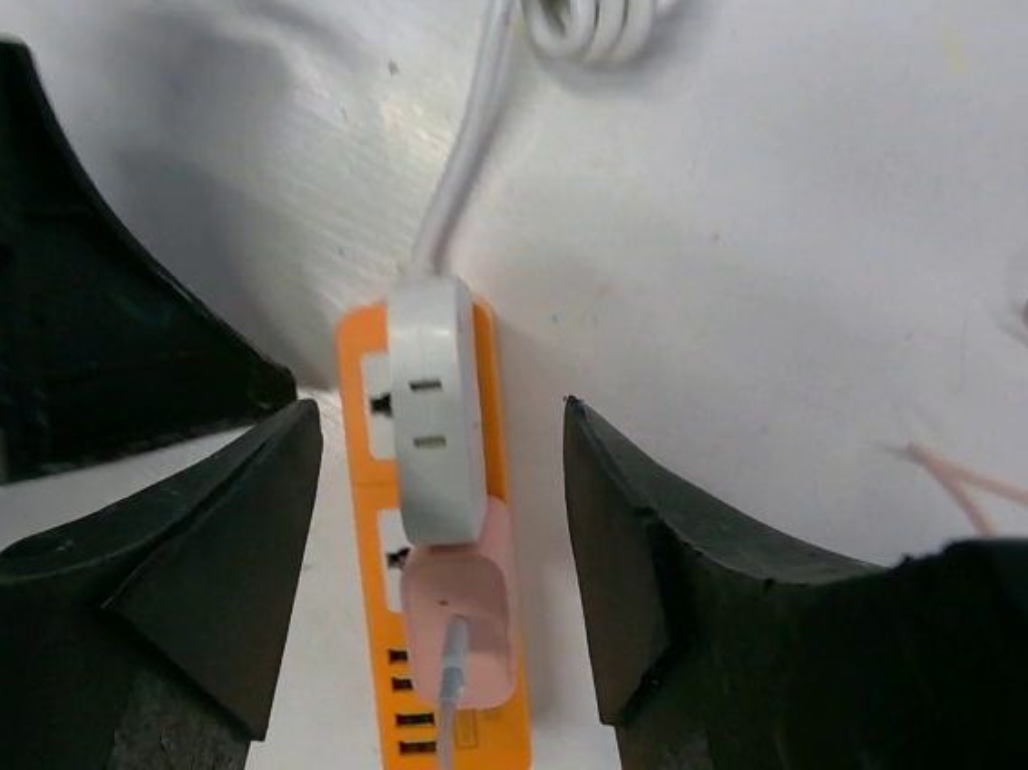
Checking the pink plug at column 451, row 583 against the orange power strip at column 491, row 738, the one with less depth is the pink plug.
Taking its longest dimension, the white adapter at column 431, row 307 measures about 2.5 inches.
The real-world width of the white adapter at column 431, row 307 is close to 0.8 inches.
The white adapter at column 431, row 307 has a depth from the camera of 6.4 inches.
